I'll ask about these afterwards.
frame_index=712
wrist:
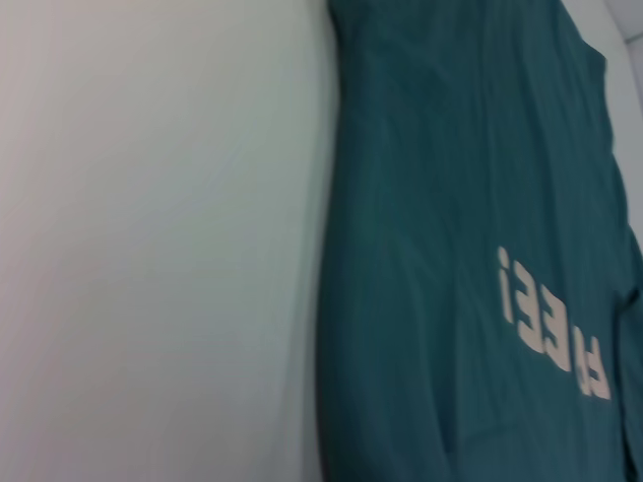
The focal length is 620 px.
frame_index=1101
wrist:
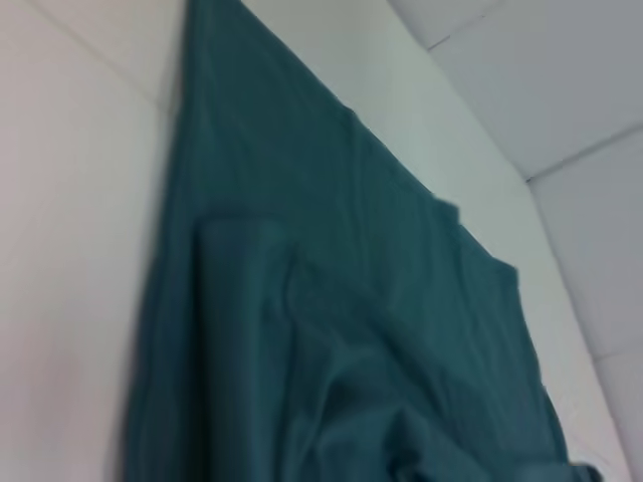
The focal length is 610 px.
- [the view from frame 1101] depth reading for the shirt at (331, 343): 362mm
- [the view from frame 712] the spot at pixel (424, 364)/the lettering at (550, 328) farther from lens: the lettering at (550, 328)
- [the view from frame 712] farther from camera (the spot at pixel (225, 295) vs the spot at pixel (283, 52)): the spot at pixel (283, 52)
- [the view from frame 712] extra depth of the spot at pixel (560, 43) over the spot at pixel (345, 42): 373mm
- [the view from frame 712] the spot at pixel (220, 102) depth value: 213mm
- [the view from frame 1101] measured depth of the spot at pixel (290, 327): 333mm
